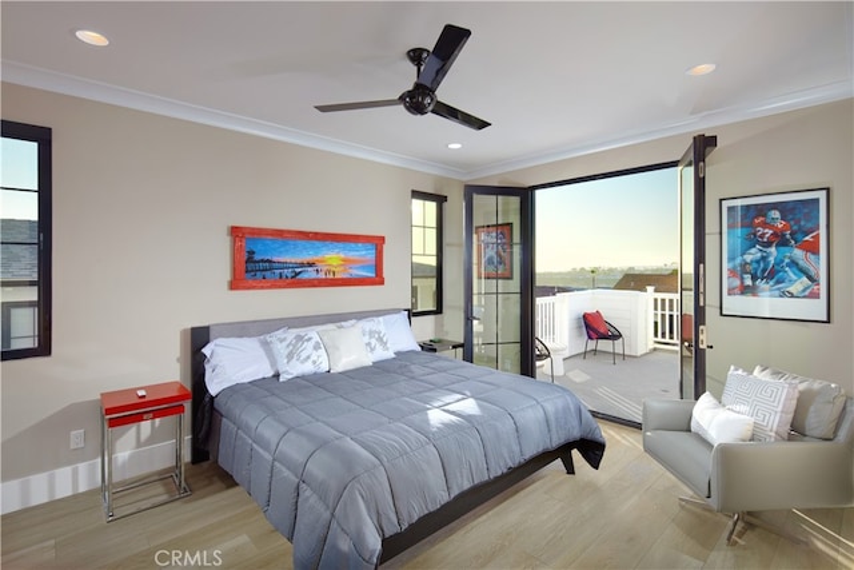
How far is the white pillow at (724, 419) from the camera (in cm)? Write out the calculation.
Edge pixels: (693, 406), (750, 440)
Actual span ≈ 36.5 cm
Span in pixels = sqrt((750 - 693)^2 + (440 - 406)^2) = 66 px
Focal length ≈ 420 px
Distance from the camera = focal length * actual span / span in pixels = 420 * 36.5 / 66 = 232.3 cm
